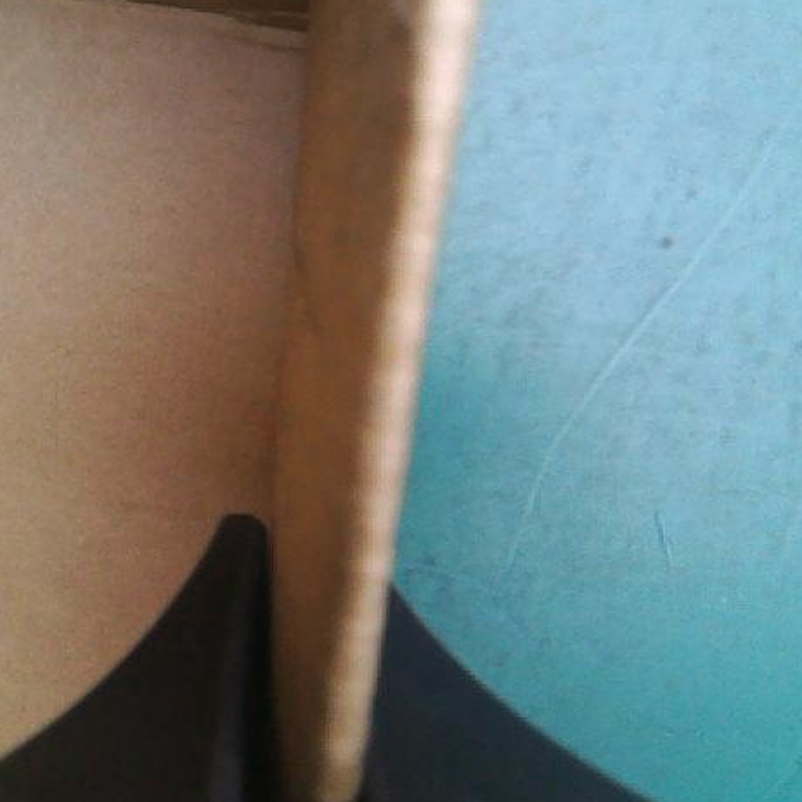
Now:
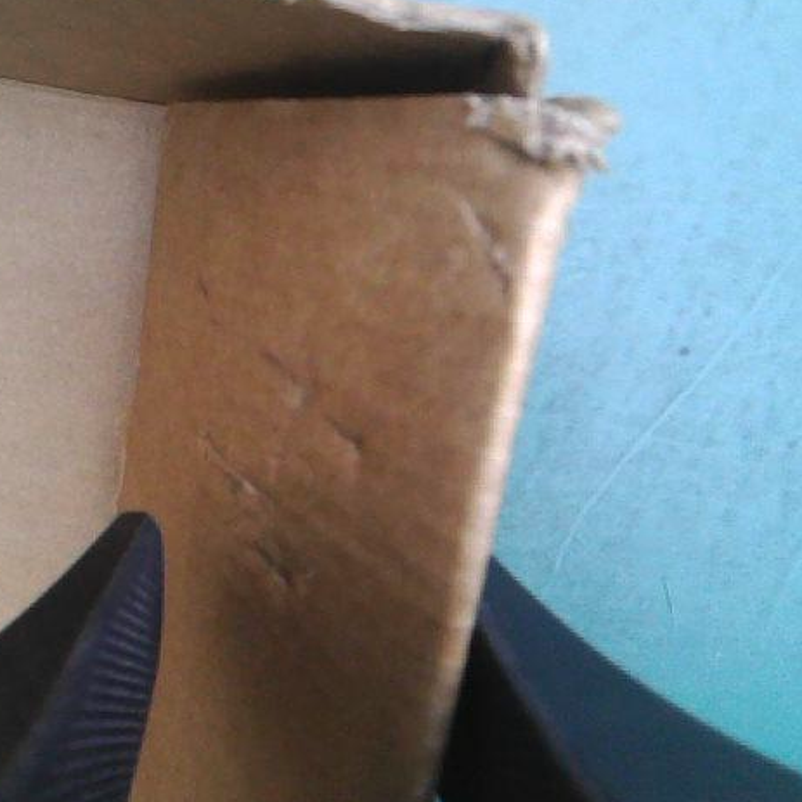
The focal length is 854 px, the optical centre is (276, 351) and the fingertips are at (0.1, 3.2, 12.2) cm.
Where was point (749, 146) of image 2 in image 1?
out of view
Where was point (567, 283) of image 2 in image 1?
[523, 169]
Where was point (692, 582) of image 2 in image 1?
[688, 517]
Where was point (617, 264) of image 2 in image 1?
[580, 142]
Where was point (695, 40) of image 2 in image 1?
out of view
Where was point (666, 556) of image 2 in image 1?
[656, 489]
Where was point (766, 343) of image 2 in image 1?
[763, 227]
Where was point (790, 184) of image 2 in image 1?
[782, 31]
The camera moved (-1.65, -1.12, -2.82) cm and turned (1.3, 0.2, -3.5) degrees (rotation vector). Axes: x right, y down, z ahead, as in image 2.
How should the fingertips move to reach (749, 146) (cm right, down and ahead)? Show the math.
Match in image 1: out of view, so can't triangulate
Estimated depth ≈ 17.2 cm
Right of the camera = (x - centre x) × depth / focal length = (749 - 276) × 17.2 / 854 = 9.5 cm
Down from the camera = (y - centre y) × depth / focal length = (146 - 351) × 17.2 / 854 = -4.1 cm
Offset = (right, down, depth) - fingertips = (9.5, -4.1, 17.2) - (0.1, 3.2, 12.2) = (9.4, -7.3, 5.0) cm
Is that point where the fingertips would close? no
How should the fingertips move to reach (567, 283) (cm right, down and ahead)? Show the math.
Match in image 1: (523, 169)
Lens distortion: small
Corrected for the turn = (523, 169) rotated by (-1.3, -0.2, 3.5) degrees = (529, 205)
Disparity in y = 205 - 283 = -78 px
Pixels from centre = 205 - 351 = -146 px
Depth = (focal length × move down - pixels from centre × move ahead) / disparity = (854 × (-1.12) - (-146) × (-2.82)) / (-78) = (-956.48 - 411.72) / (-78) = -1368.2 / (-78) = 17.5 cm
Right of the camera = (x - centre x) × depth / focal length = (567 - 276) × 17.5 / 854 = 6.0 cm
Down from the camera = (y - centre y) × depth / focal length = (283 - 351) × 17.5 / 854 = -1.4 cm
Offset = (right, down, depth) - fingertips = (6.0, -1.4, 17.5) - (0.1, 3.2, 12.2) = (5.9, -4.6, 5.3) cm
Is that point where the fingertips would close? no
